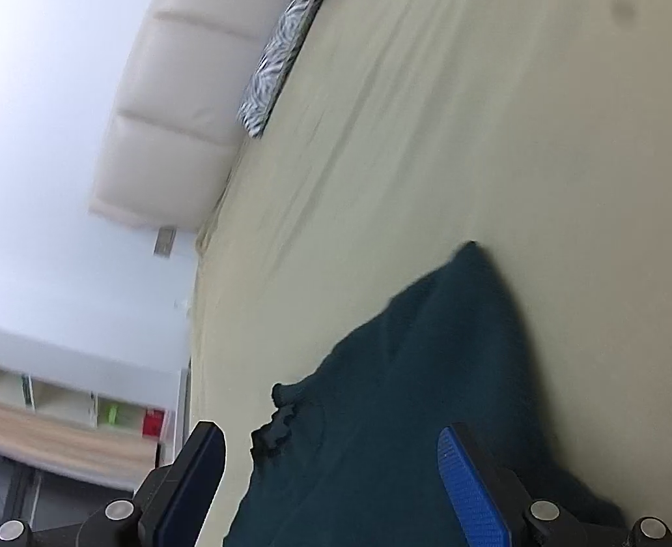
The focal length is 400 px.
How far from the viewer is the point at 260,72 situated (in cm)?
131.1

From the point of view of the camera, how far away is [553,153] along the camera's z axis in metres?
0.216

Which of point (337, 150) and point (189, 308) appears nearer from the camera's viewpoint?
point (337, 150)

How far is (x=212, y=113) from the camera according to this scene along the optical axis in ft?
4.947

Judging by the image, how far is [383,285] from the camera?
1.168ft

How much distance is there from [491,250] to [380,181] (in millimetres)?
201

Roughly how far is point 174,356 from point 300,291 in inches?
68.75

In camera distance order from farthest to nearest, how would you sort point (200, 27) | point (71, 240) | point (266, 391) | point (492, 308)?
point (71, 240) > point (200, 27) > point (266, 391) > point (492, 308)

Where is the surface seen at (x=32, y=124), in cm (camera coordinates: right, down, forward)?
(-147.9, -80.9, 150.0)

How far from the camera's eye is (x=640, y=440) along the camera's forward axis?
12.3 cm

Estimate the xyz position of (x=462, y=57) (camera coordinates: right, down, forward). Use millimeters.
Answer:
(119, -211, 337)

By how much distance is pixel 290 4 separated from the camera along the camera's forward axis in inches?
48.65

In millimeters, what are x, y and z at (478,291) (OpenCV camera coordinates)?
(87, 10, 237)

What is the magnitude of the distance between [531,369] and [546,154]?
0.434ft

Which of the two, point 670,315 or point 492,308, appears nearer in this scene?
point 670,315

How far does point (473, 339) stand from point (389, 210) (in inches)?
7.51

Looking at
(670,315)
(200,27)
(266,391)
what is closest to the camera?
(670,315)

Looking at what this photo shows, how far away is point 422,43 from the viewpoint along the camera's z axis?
1.390 feet

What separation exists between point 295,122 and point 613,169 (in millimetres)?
811

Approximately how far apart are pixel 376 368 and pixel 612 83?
0.270m

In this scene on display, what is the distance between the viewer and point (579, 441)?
0.150m

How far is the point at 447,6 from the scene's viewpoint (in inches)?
15.40

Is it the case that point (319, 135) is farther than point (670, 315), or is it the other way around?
point (319, 135)
